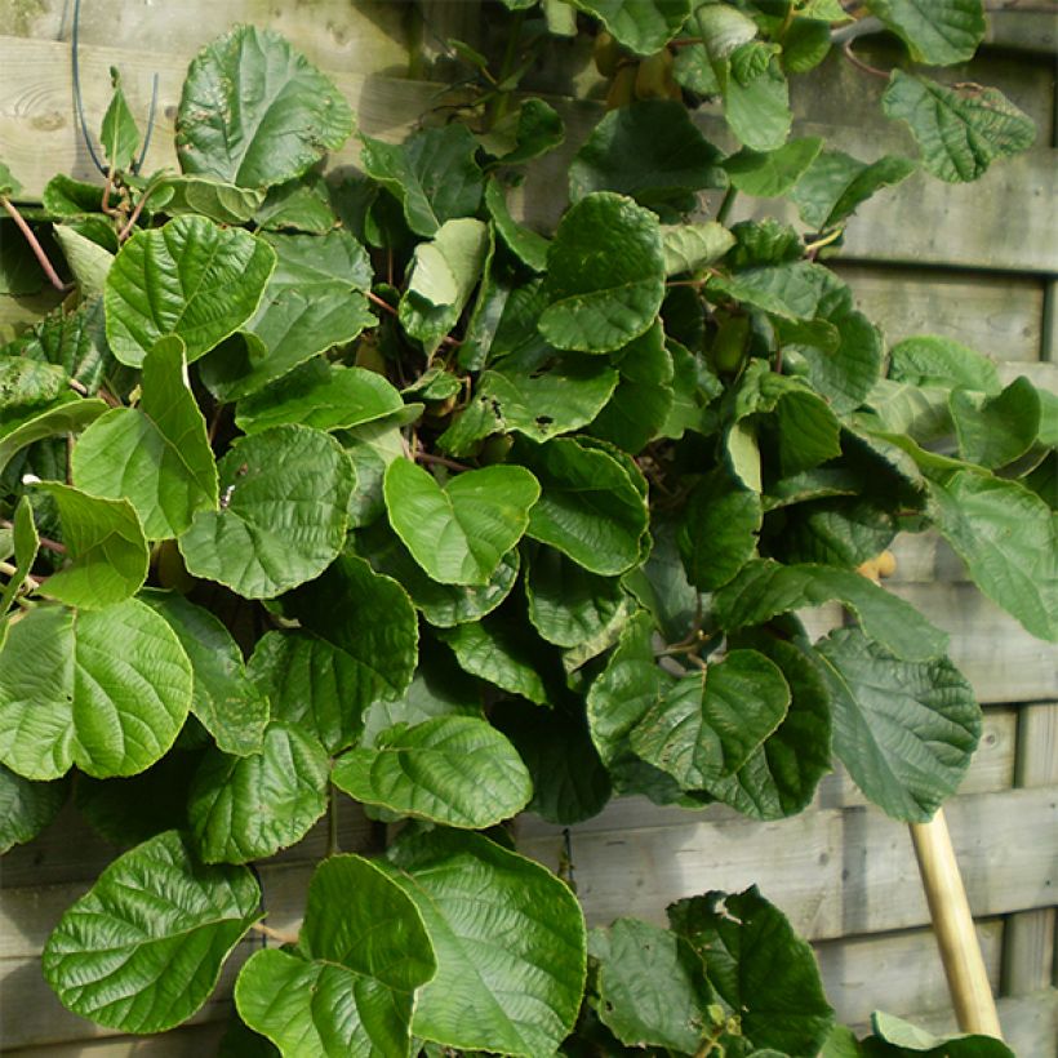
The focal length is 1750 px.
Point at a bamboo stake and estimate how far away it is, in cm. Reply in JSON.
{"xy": [954, 929], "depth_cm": 146.5}
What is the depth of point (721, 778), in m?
1.222
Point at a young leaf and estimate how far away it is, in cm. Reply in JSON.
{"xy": [154, 942], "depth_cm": 119.4}
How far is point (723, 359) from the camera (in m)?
1.391
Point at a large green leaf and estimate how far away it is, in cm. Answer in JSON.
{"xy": [818, 590], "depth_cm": 126.7}
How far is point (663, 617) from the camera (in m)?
1.365
